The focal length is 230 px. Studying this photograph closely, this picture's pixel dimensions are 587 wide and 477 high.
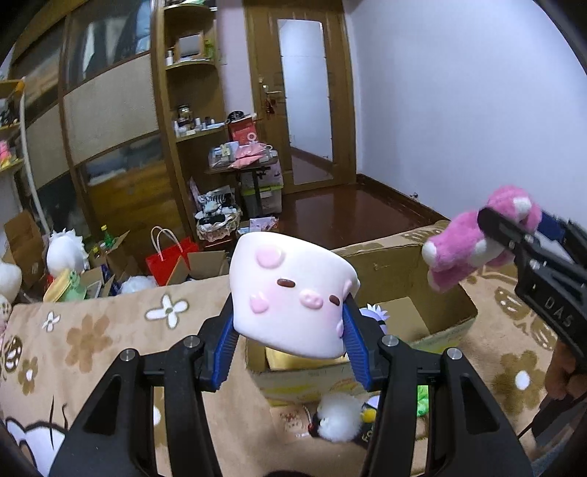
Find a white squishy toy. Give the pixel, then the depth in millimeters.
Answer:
[294, 294], 94 millimeters

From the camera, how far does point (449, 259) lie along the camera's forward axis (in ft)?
0.395

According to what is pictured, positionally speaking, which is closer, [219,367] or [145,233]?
[219,367]

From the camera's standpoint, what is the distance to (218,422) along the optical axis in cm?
19.9

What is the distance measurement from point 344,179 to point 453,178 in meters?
1.160

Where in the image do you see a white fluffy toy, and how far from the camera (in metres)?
(339, 418), 0.165 metres

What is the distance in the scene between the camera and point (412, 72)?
106.4cm

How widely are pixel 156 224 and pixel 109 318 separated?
1.055 metres

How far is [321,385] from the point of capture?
0.189 metres

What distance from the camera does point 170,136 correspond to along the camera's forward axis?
3.280ft

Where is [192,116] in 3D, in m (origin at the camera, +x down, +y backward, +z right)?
(-0.778, -1.180, -0.618)

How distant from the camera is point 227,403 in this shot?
0.224m

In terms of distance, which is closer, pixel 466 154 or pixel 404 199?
pixel 466 154

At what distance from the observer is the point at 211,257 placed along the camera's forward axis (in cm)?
83.5

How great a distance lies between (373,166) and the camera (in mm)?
1909

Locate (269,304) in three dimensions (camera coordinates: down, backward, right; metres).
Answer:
(0.027, -0.091, -0.009)

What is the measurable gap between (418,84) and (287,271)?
1678mm

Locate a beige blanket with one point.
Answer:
(92, 330)

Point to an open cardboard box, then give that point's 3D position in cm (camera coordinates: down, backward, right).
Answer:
(451,316), at (9.6, -22.0, 20.2)

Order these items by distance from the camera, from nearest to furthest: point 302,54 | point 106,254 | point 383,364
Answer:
point 383,364 → point 106,254 → point 302,54

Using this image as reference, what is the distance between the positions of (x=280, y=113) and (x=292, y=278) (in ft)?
6.197
